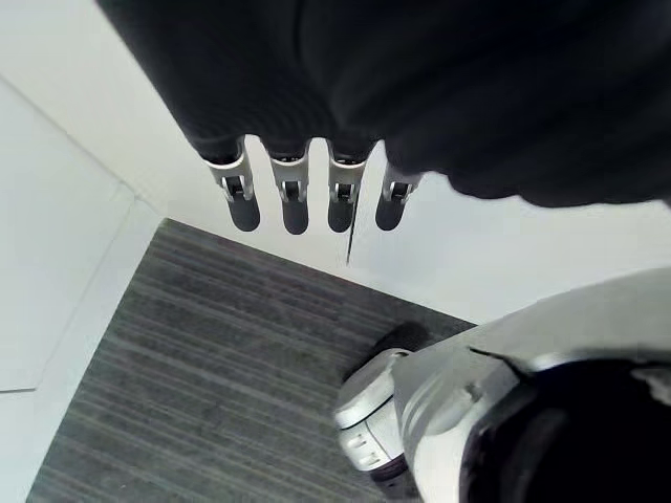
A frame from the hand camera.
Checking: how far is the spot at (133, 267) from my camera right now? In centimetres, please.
62.1 centimetres, roughly.
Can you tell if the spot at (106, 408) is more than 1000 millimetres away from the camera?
no
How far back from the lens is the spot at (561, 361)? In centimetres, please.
That's 12.0 centimetres.
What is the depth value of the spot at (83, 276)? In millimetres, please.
Its depth is about 519 millimetres.
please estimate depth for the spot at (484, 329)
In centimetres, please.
The depth is 17.3 centimetres.
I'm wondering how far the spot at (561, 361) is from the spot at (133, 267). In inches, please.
Roughly 27.8 inches in a straight line.
